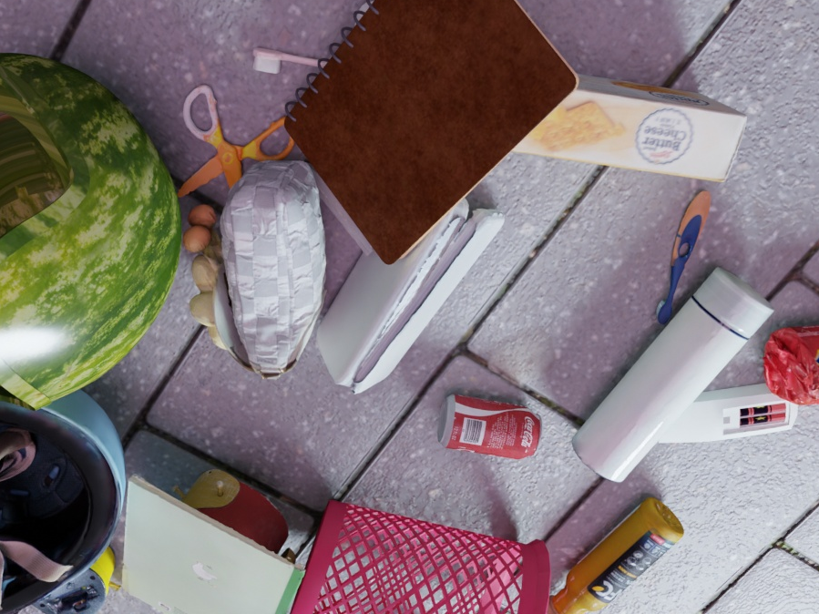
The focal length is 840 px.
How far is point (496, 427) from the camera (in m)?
0.809
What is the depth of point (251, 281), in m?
0.664
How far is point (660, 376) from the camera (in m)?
0.779
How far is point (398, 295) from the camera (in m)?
0.707
